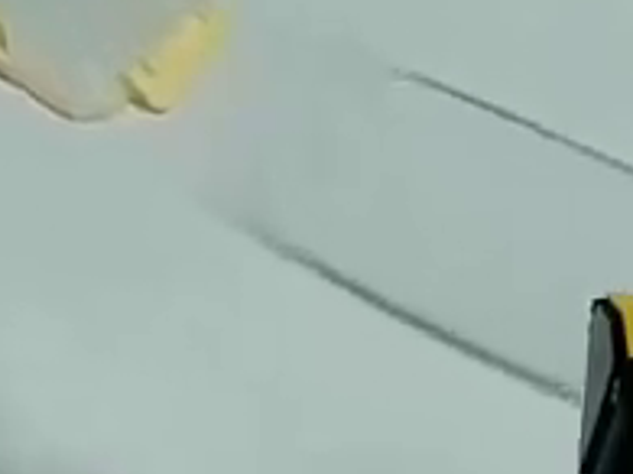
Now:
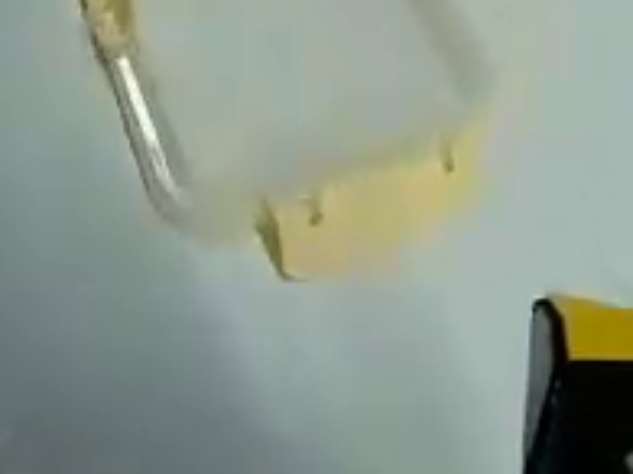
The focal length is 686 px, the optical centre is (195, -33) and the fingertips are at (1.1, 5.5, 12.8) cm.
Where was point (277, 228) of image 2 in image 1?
[139, 90]
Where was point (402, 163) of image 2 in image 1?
[182, 30]
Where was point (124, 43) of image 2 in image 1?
[10, 60]
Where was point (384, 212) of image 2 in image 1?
[187, 58]
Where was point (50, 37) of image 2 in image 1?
out of view
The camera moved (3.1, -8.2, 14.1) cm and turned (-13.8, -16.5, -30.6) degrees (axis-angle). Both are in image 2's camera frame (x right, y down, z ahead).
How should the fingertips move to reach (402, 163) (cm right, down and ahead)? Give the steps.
Same point in image 1: (182, 30)
Lens distortion: large, but it has little effect on this depth
With the camera's turn undone = (182, 30) rotated by (13.8, 16.5, 30.6) degrees = (389, -92)
Shift in y = -92 − 163 = -255 px
Pixels from centre = -92 − (-33) = -59 px
Depth = (focal length × move down − pixels from centre × move ahead) / shift = (686 × (-8.2) − (-59) × 14.1) / (-255) = (-5625.2 − (-831.9)) / (-255) = -4793.3 / (-255) = 18.8 cm
Right of the camera ≈ 6.1 cm
Down from the camera ≈ 5.7 cm
From the fingertips = (right, down, depth) − fingertips = (6.1, 5.7, 18.8) − (1.1, 5.5, 12.8) = (5.0, 0.2, 6.0) cm
Would closing now pinch that exact spot? no
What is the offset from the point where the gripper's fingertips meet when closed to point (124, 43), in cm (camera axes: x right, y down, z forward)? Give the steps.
Same point in image 1: (10, 60)
Lens distortion: small
With the camera's turn undone = (10, 60) rotated by (13.8, 16.5, 30.6) degrees = (225, -153)
Shift in y = -153 − 43 = -196 px
Pixels from centre = -153 − (-33) = -120 px
Depth = (focal length × move down − pixels from centre × move ahead) / shift = (686 × (-8.2) − (-120) × 14.1) / (-196) = (-5625.2 − (-1692)) / (-196) = -3933.2 / (-196) = 20.1 cm
Right of the camera = (x − centre x) × depth / focal length = (124 − 195) × 20.1 / 686 = -2.1 cm
Down from the camera = (y − centre y) × depth / focal length = (43 − (-33)) × 20.1 / 686 = 2.2 cm
From the fingertips = (right, down, depth) − fingertips = (-2.1, 2.2, 20.1) − (1.1, 5.5, 12.8) = (-3.2, -3.3, 7.3) cm
Would closing now pinch that exact spot? no
